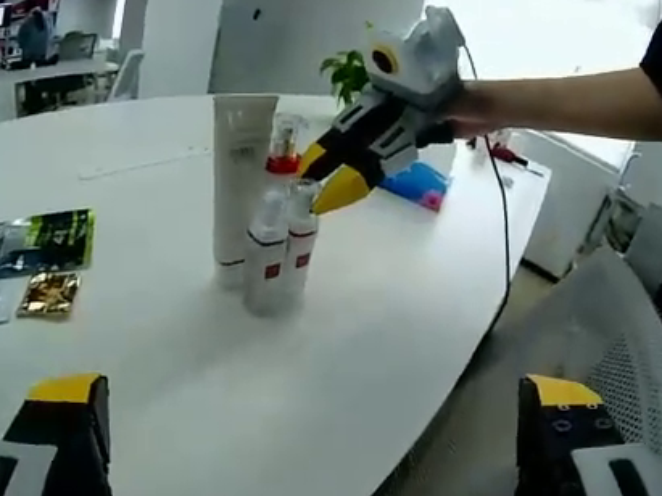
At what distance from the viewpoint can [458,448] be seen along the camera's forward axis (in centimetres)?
23.9

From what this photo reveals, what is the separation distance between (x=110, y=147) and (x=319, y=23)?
2765 millimetres

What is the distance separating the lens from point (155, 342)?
254 millimetres

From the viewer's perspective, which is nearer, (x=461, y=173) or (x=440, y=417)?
(x=440, y=417)

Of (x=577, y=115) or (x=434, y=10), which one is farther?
(x=577, y=115)

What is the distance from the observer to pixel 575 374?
0.694ft

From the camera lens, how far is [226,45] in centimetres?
332.8

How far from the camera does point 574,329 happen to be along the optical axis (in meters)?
0.24

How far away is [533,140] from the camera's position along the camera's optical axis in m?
1.93

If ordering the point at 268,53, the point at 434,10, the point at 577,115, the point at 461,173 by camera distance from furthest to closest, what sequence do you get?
the point at 268,53, the point at 461,173, the point at 577,115, the point at 434,10

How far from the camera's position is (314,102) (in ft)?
4.62

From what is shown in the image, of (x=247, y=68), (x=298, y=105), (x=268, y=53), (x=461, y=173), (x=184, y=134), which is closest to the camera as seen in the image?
(x=184, y=134)

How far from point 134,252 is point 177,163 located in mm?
279

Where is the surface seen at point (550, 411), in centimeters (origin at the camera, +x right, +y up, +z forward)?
(6.5, -4.9, 7.8)

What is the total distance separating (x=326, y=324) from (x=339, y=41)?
2.92m

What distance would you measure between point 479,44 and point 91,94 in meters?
3.54

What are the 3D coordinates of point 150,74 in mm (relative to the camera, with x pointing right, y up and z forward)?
(-1521, 1451, 2318)

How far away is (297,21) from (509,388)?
133.48 inches

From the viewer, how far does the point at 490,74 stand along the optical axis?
2.00m

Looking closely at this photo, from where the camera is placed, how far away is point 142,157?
0.56 m

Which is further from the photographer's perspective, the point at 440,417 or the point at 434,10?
the point at 440,417

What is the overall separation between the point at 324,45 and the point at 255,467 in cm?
315.3

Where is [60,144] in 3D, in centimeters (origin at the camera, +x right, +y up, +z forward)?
(-58.1, 21.6, 53.7)
